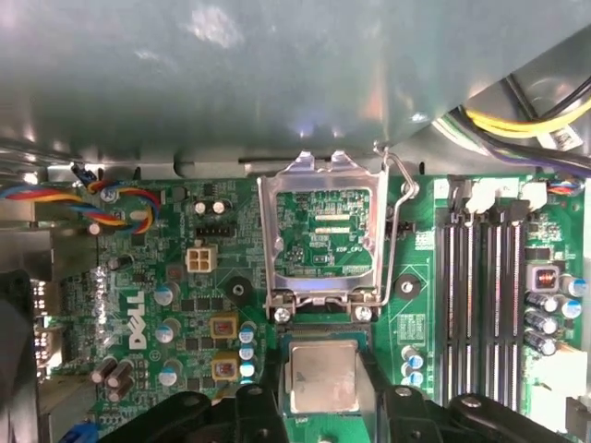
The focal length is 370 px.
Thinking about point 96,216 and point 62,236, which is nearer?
point 96,216

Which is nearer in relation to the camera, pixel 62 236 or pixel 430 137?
pixel 62 236

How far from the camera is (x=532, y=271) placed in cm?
15.4

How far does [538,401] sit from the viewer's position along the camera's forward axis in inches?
6.36

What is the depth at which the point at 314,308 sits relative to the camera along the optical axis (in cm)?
16.1

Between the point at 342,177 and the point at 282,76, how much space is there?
7.5cm

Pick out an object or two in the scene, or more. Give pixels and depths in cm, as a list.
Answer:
- cpu (323,377): 15.6 cm

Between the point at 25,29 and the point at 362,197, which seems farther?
the point at 362,197

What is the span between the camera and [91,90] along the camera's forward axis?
0.067 meters

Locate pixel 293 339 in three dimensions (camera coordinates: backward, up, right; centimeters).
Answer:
(-15.5, -4.8, -0.1)

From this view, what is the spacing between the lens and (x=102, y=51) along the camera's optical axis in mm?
50

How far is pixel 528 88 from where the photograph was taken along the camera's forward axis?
166 millimetres

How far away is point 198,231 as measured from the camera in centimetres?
15.0

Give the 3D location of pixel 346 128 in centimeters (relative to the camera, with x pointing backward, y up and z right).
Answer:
(-10.6, 2.8, 1.5)

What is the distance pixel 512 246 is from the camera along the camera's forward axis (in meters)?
0.155

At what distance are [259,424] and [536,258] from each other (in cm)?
14.1

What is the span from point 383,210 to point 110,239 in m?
0.117

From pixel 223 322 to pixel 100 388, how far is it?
67 mm
